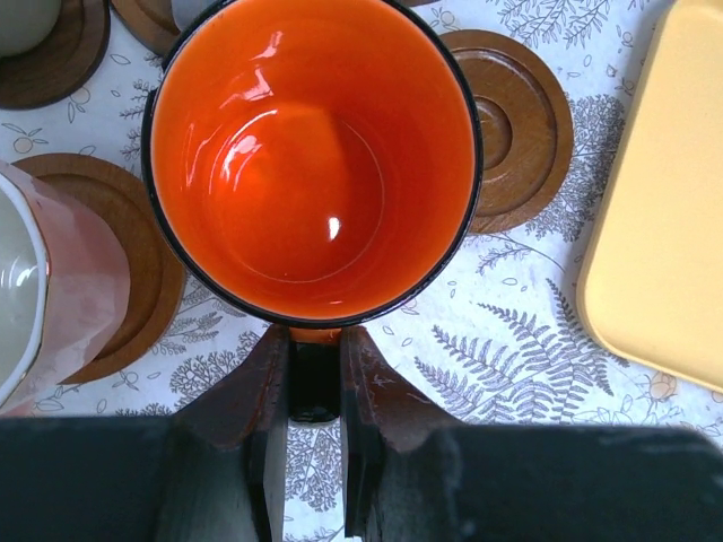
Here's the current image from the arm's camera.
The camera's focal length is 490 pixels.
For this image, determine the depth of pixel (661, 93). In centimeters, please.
I'd estimate 29.5 centimeters.

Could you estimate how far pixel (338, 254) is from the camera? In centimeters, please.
Depth: 16.6 centimeters.

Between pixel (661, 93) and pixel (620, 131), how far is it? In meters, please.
About 0.033 meters, straight-line.

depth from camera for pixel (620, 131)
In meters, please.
About 0.293 meters.

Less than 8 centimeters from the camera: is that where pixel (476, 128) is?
no

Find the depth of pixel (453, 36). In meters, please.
Depth: 0.263 meters.

